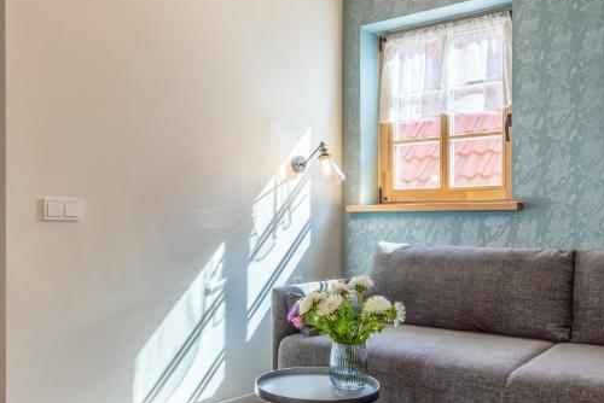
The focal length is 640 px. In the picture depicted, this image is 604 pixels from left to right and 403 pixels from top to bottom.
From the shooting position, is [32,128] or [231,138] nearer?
[32,128]

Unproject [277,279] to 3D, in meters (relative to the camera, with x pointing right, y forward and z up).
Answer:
(-0.15, 3.62, -0.44)

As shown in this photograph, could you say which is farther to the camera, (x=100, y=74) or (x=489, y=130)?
(x=489, y=130)

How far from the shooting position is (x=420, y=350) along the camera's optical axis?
2.64m

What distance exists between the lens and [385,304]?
224 centimetres

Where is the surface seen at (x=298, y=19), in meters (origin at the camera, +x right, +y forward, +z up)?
(-0.03, 3.77, 1.08)

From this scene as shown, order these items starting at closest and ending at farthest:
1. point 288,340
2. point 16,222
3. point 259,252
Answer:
point 16,222 < point 288,340 < point 259,252

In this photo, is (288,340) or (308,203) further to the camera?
(308,203)

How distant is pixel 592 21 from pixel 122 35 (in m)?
2.30

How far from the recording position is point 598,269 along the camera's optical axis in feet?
9.58

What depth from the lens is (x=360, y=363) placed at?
224cm

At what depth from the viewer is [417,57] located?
400 cm

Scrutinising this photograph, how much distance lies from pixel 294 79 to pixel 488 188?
4.21 ft

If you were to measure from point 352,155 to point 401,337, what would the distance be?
60.1 inches

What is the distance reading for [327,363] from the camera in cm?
281

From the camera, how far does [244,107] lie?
3375 millimetres

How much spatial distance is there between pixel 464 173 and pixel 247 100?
1.36 meters

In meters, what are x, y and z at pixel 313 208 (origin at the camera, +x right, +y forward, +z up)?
(0.06, 3.90, -0.04)

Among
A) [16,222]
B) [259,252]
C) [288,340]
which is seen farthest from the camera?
[259,252]

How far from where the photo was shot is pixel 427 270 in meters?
3.32

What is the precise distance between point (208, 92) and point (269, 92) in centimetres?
48

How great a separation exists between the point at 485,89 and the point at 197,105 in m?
1.68

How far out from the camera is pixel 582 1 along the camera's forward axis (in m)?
3.29
